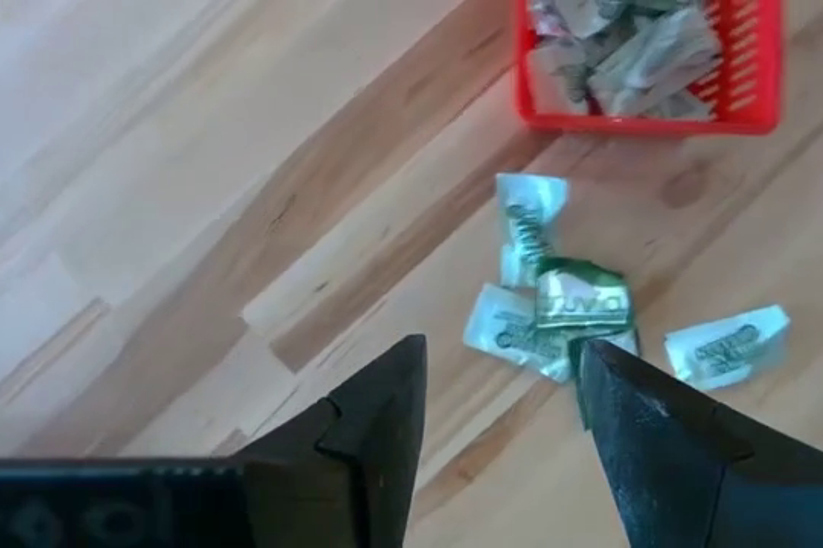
### If the green packet at (582,289) were shoved to the right across the picture, would it head toward the edge or the middle?
The edge.

### For someone facing the lens head-on, which arm, left or right, would have to reach across their body to touch the green packet at (582,289)?
Right.

